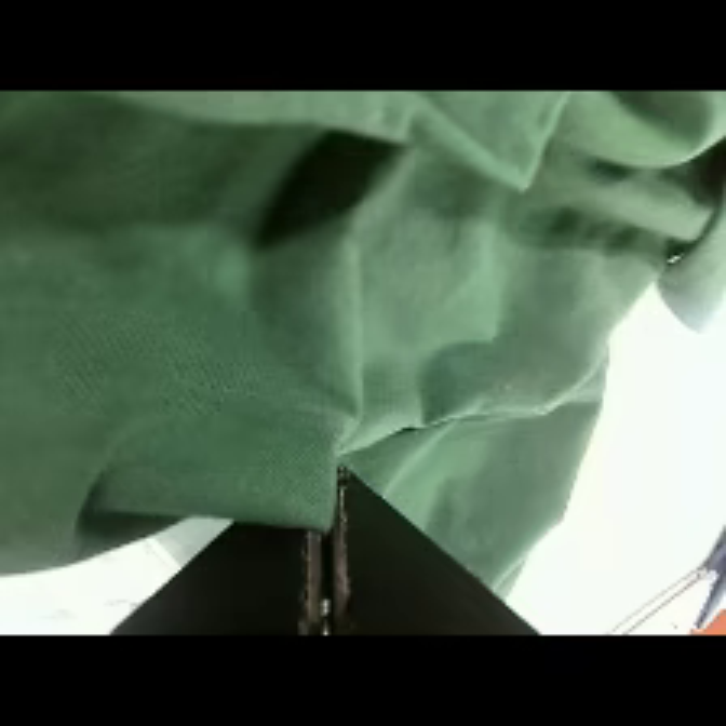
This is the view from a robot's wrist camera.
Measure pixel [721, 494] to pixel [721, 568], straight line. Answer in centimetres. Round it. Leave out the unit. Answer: 17
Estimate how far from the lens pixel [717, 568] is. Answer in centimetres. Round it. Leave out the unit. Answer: 70
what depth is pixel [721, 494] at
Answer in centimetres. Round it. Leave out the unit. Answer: 57
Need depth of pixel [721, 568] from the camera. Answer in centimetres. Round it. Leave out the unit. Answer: 70
